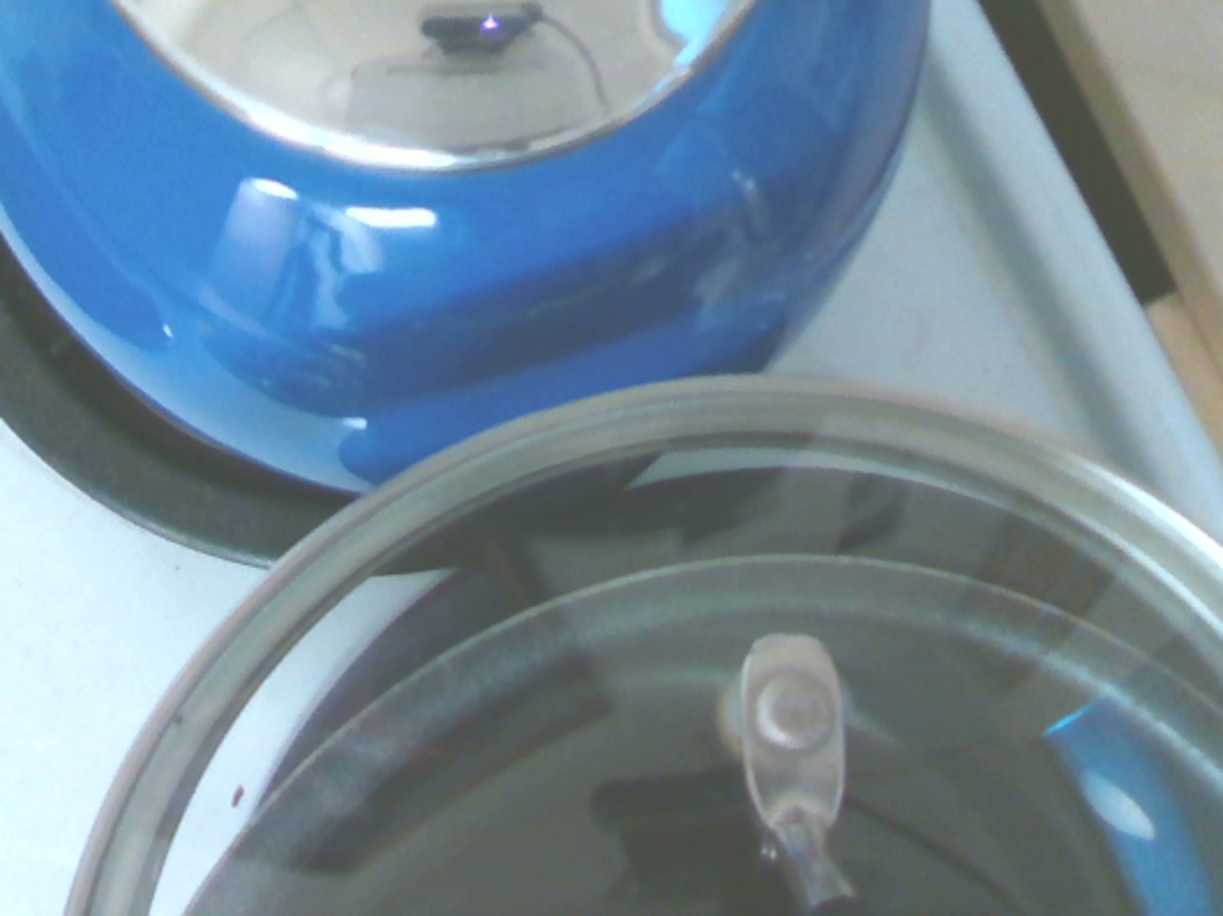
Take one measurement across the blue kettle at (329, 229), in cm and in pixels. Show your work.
Physical size ≈ 13.0 cm
Edges: (1, 229), (864, 229)
Size in the image = 864 - 1 = 863 px
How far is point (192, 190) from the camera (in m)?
0.186
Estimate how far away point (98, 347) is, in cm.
21.9
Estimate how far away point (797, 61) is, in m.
0.192
